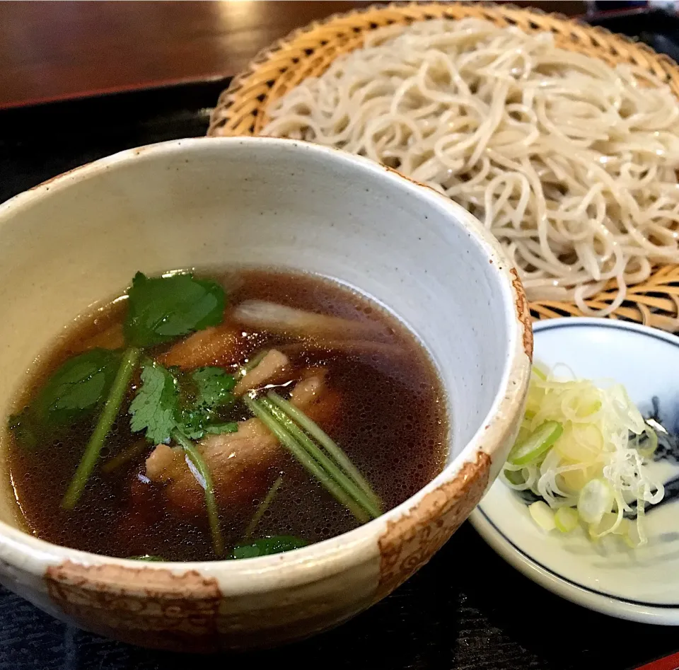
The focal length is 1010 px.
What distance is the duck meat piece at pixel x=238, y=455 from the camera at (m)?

Around 0.235 m.

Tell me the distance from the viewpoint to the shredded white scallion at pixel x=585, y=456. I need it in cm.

25.9 cm.

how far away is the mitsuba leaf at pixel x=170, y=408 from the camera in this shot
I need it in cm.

Roughly 24.3 cm.

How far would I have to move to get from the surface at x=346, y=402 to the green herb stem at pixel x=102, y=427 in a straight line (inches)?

Around 2.3 in, point to point.

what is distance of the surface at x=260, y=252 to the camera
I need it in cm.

27.9 cm or so.

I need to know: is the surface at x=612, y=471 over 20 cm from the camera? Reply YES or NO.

YES.

